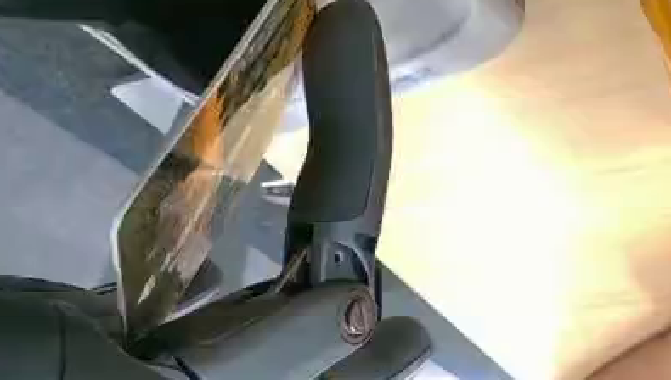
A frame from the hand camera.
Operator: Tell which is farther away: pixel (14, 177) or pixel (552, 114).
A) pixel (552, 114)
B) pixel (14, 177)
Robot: B)
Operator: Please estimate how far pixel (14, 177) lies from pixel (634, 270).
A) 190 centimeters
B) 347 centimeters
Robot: A)
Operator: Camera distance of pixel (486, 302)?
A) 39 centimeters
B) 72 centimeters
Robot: A)
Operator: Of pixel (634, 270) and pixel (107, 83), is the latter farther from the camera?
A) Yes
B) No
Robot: A)
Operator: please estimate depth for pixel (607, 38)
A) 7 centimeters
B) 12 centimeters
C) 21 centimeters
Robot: C)
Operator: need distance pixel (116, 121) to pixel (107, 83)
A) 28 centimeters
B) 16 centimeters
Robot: B)
